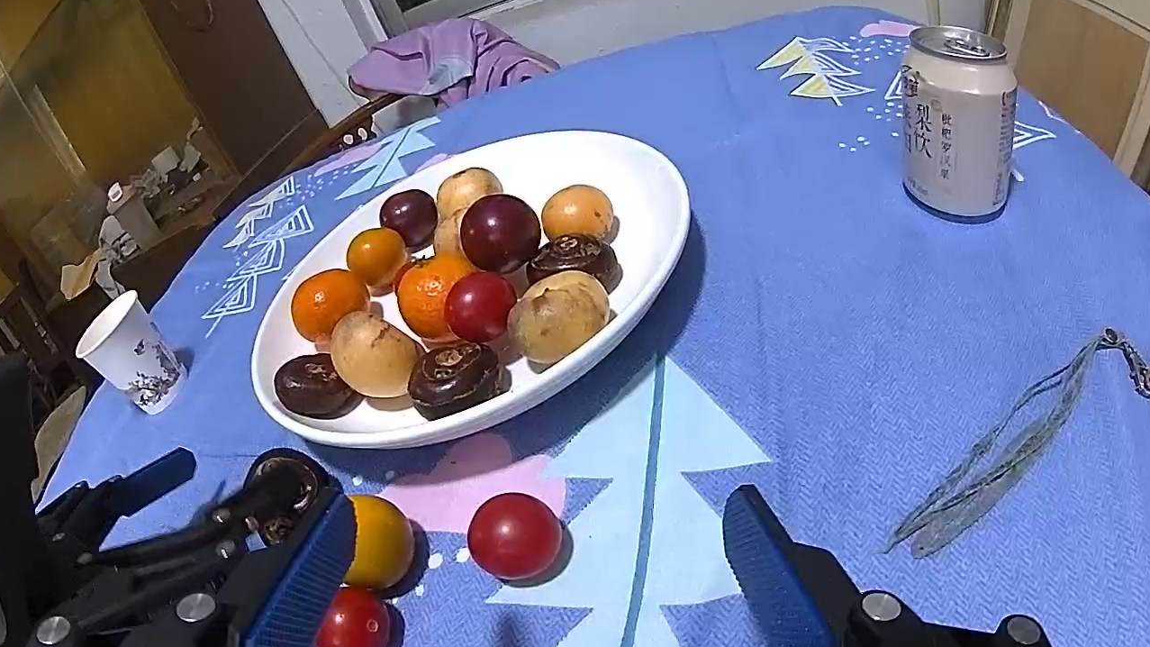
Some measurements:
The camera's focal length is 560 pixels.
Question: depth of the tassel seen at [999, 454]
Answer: 14.4 cm.

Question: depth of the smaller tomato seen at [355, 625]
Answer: 16.9 cm.

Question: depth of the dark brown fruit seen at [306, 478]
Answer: 22.5 cm.

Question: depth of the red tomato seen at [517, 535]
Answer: 17.4 cm.

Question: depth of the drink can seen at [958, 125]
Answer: 19.1 cm.

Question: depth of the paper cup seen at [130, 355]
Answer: 33.7 cm.

